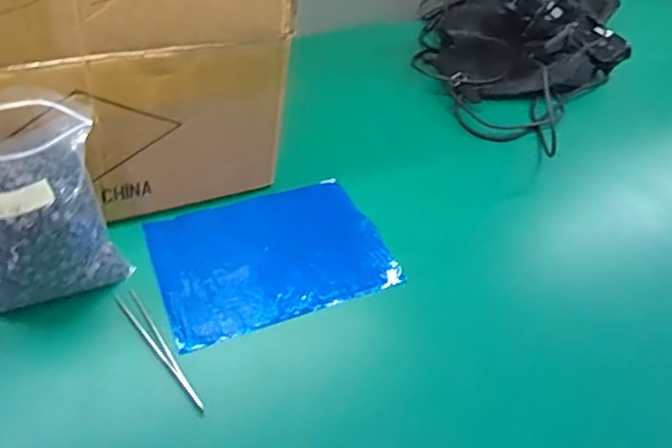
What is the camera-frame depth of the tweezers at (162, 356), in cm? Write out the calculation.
Opposite edges: (123, 299), (203, 413)
Real span across the view ≈ 11.8 cm
Apparent span = √((203 − 123)² + (413 − 299)²) = 139 px
Focal length ≈ 570 px
Depth = focal length × real span / apparent span = 570 × 11.8 / 139 = 48.4 cm
